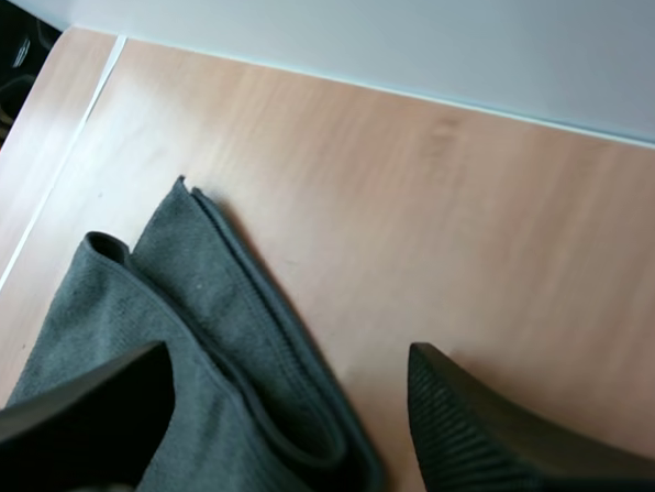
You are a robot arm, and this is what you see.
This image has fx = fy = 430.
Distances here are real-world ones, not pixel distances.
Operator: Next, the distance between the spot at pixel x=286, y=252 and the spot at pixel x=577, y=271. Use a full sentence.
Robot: The distance separating the spot at pixel x=286, y=252 and the spot at pixel x=577, y=271 is roughly 10.2 centimeters.
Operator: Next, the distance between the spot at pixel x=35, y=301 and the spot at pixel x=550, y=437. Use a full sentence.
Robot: The distance separating the spot at pixel x=35, y=301 and the spot at pixel x=550, y=437 is roughly 36.1 centimeters.
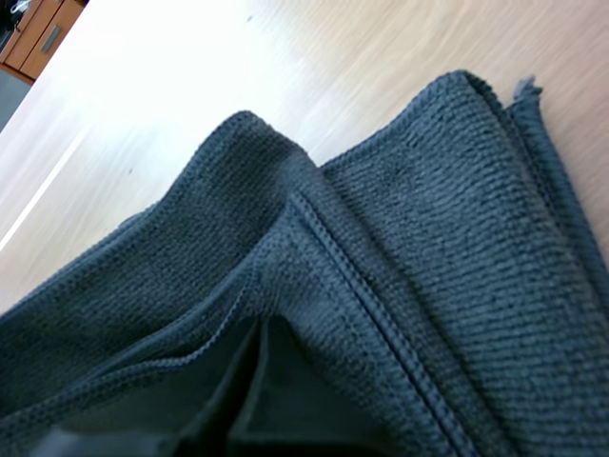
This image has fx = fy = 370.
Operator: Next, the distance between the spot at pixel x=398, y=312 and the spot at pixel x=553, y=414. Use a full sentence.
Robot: The distance separating the spot at pixel x=398, y=312 and the spot at pixel x=553, y=414 is roughly 3.6 centimeters.
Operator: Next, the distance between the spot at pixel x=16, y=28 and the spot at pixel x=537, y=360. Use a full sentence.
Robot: The distance separating the spot at pixel x=16, y=28 and the spot at pixel x=537, y=360 is roughly 217.8 centimeters.
